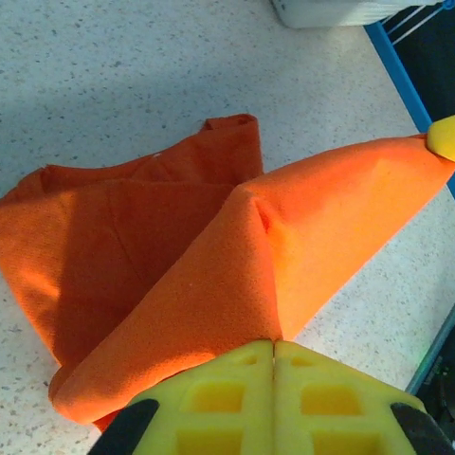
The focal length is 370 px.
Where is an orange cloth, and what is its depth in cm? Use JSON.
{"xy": [155, 263], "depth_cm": 25.8}
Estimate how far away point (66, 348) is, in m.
0.22
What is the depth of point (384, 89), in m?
0.53
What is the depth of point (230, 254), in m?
0.11
